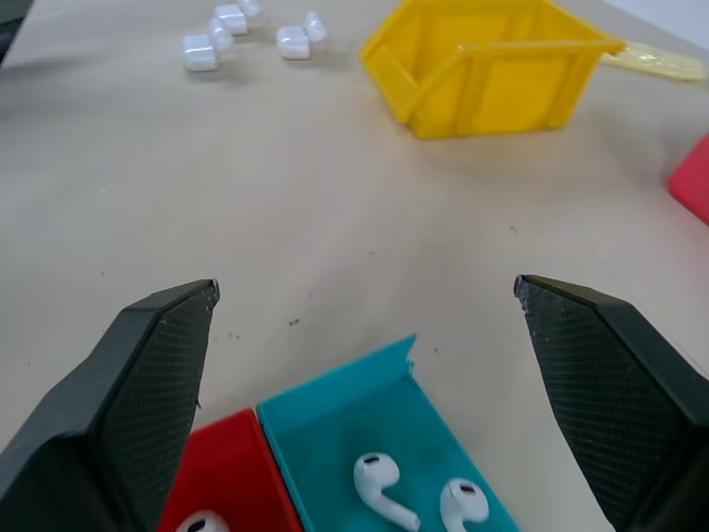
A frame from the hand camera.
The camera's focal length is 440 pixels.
**Question:** Distance, the spot at pixel [376, 357] to the spot at pixel [427, 116]?
1) 22 cm
2) 5 cm
3) 3 cm
4) 11 cm
**Answer:** 1)

**Question:** The spot at pixel [306, 62] — depth?
1) 185 cm
2) 90 cm
3) 21 cm
4) 44 cm
**Answer:** 4)

**Question:** From where the camera stands, is the spot at pixel [506, 70] or the spot at pixel [411, 311] closer?
1) the spot at pixel [506, 70]
2) the spot at pixel [411, 311]
**Answer:** 2)

**Question:** What's the camera depth reading for the spot at pixel [376, 357]?
1) 8 cm
2) 18 cm
**Answer:** 2)

**Question:** Report the depth value at the spot at pixel [427, 116].
1) 33 cm
2) 70 cm
3) 146 cm
**Answer:** 1)

**Question:** Is the spot at pixel [607, 459] more than 3 cm from where the picture was taken?
1) Yes
2) No
**Answer:** 1)

